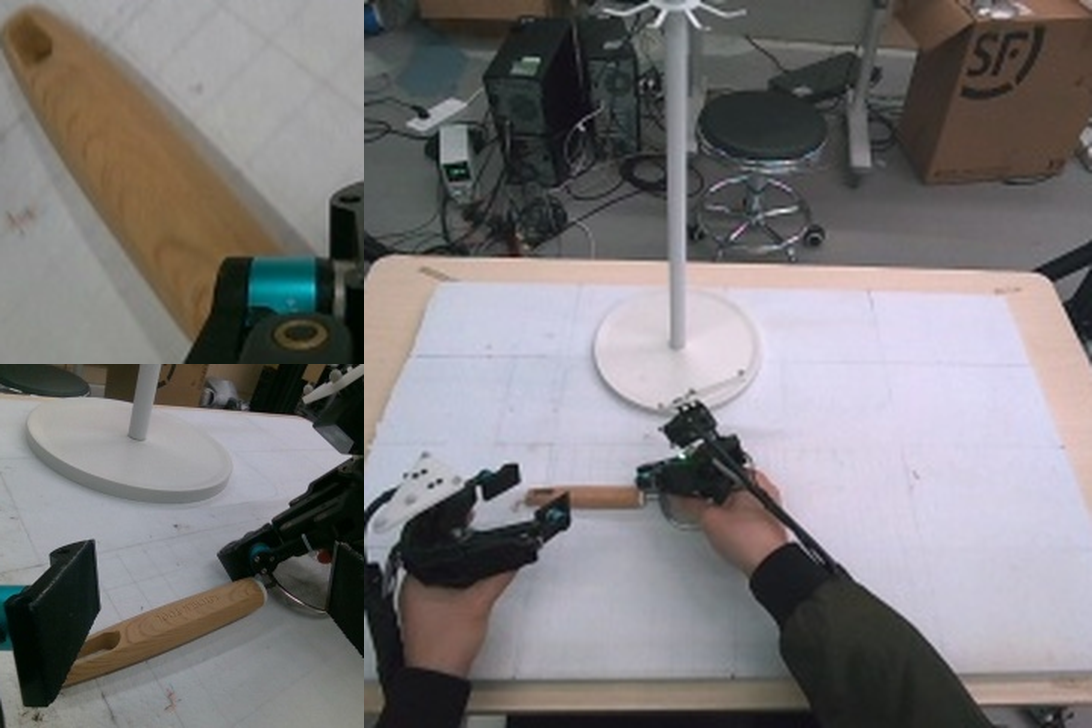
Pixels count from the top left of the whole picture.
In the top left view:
The depth at the point at 232,131 is 14.1 cm.
The handle at 125,171 sits 12.2 cm from the camera.
Between the point at 261,327 and the point at 79,201, the one more in the foreground is the point at 261,327.
From where the picture was taken, the point at 142,15 is about 17.2 cm away.
The point at 160,59 is more remote from the camera than the point at 195,307 by 6.2 cm.
Measured point to point, the handle at 125,171 and the point at 79,201 are 3.9 cm apart.
Between the point at 195,307 and the point at 186,85, the distance is 6.9 cm.
